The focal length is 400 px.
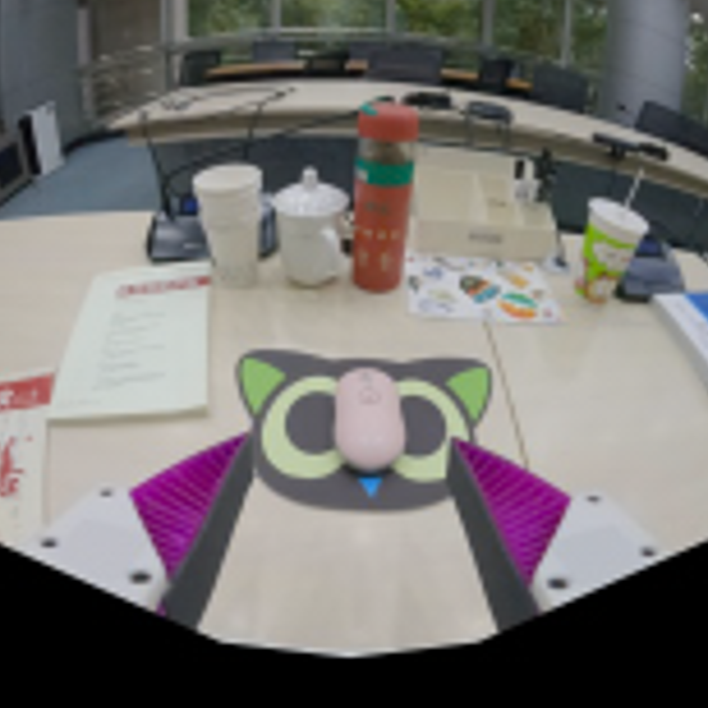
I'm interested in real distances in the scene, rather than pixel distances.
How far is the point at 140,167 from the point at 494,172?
330.4cm

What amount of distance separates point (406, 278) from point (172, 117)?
55.70 inches

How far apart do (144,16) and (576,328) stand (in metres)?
5.435

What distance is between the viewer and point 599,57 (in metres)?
3.624

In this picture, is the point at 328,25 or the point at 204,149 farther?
the point at 328,25

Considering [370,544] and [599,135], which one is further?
[599,135]

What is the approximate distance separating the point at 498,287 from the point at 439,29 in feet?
16.495

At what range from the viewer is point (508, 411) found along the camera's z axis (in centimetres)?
36.9

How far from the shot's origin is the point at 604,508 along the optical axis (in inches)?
3.69

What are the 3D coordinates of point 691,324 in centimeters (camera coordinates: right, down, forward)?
(50.0, -1.9, 43.2)

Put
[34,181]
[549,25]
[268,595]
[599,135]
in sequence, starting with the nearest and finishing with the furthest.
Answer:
[268,595] < [599,135] < [34,181] < [549,25]

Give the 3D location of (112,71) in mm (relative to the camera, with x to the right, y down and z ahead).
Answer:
(-3082, -3393, 3384)

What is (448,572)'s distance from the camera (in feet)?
0.855

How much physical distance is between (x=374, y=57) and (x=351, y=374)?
240.9 cm

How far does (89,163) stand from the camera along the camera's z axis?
9.819ft

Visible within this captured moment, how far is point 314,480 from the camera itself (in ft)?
1.029

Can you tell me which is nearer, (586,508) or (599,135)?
(586,508)

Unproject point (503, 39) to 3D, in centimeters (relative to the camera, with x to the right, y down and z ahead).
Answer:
(198.1, -394.1, 370.4)

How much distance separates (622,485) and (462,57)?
534.9cm

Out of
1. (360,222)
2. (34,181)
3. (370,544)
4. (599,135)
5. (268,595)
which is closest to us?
(268,595)

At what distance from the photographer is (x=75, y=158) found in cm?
315.7

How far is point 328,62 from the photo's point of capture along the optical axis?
203.2cm

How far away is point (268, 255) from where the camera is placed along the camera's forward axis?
54.1 centimetres
